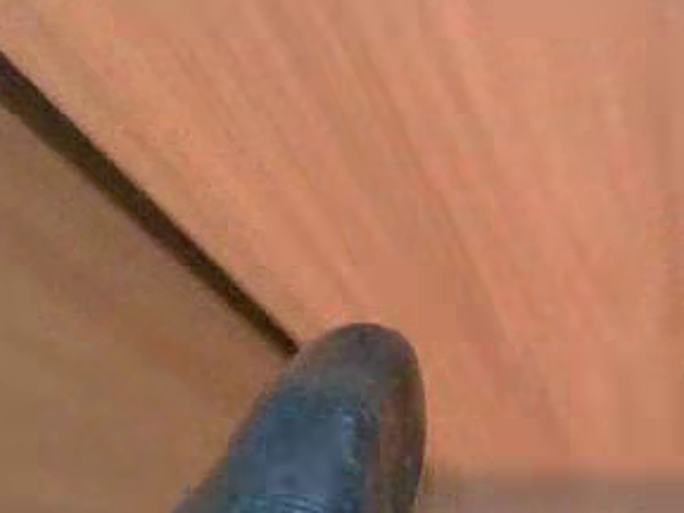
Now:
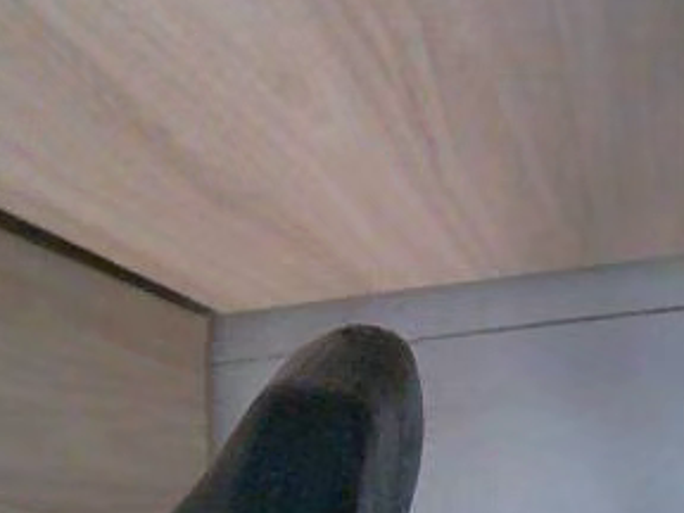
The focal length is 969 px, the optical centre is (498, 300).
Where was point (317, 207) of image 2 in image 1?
[572, 431]
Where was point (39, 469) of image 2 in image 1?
out of view
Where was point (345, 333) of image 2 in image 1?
on the gripper
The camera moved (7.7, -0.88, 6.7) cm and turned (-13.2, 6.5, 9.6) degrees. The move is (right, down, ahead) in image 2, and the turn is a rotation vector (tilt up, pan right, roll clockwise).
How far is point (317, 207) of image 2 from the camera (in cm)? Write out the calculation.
Match in image 1: (572, 431)
Lens distortion: small
Corrected for the turn = (572, 431) rotated by (13.2, -6.5, -9.6) degrees = (464, 203)
Shift in x = 464 - 317 = 147 px
Pixels from centre = 464 - 498 = -34 px
Depth = (focal length * move right - pixels from centre * move ahead) / shift = (969 * 7.7 - (-34) * 6.7) / 147 = (7461.3 - (-227.8)) / 147 = 7689.1 / 147 = 52.3 cm
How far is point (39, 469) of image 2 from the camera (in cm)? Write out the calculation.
Match in image 1: out of view, so can't triangulate
Depth by eye: about 49.5 cm
